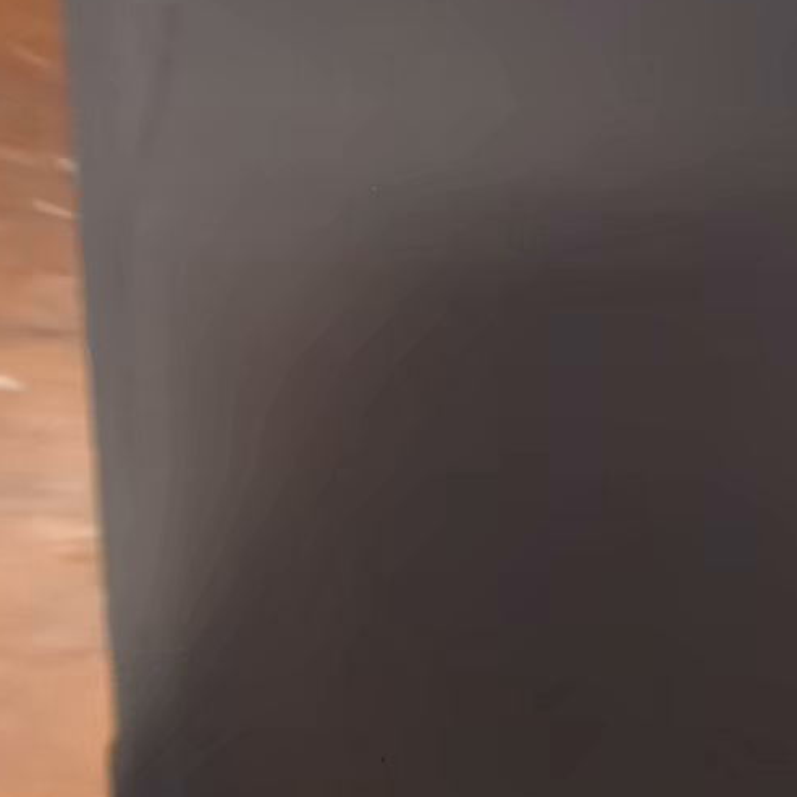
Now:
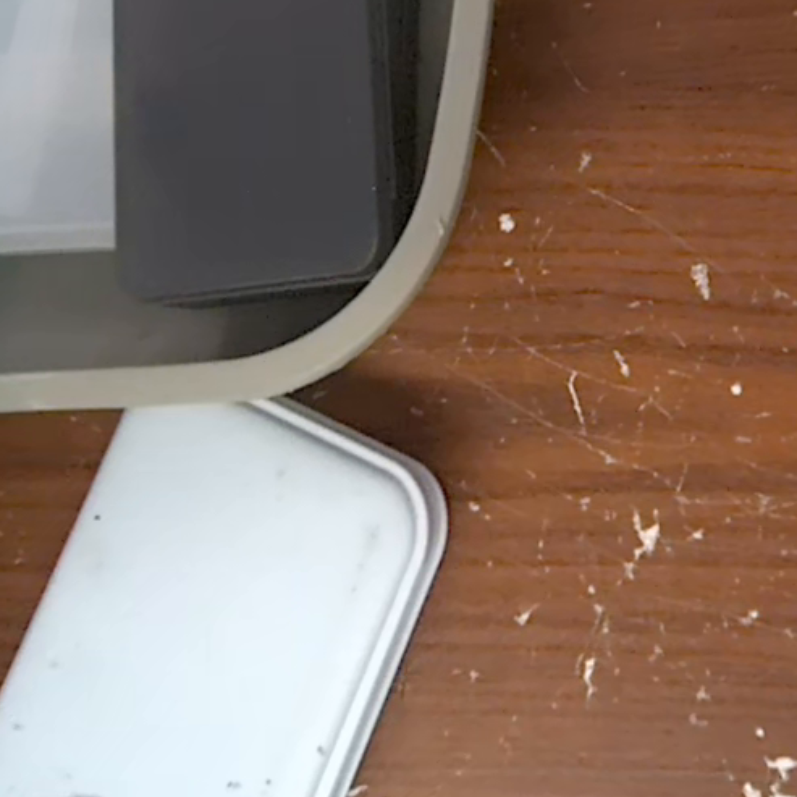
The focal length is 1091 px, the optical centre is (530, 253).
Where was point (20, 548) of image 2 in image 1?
out of view
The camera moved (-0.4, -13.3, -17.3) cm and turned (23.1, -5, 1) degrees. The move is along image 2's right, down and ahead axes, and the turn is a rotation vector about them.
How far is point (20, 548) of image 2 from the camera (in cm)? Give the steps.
Match in image 1: out of view, so can't triangulate
Depth ≈ 32.0 cm
